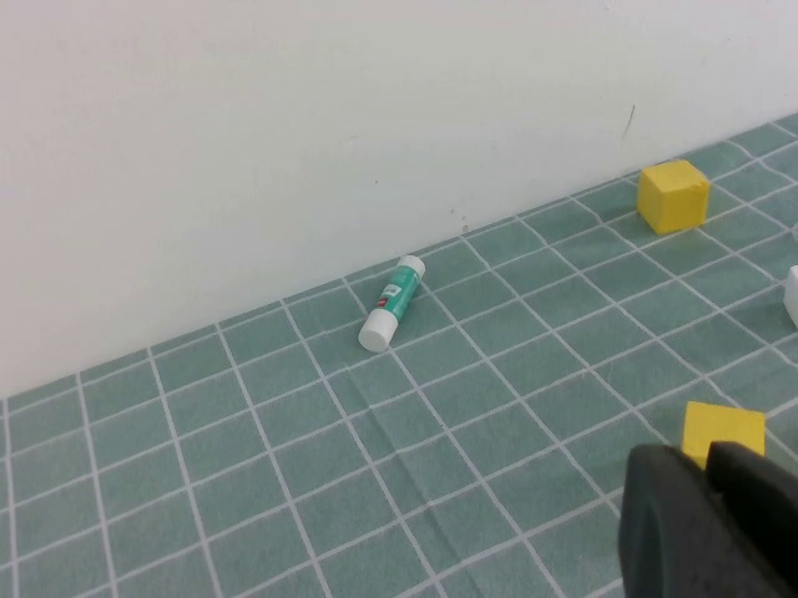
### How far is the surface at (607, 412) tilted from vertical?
90 deg

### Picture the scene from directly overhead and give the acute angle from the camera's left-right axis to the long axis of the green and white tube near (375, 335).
71 deg

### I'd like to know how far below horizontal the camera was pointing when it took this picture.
37 deg

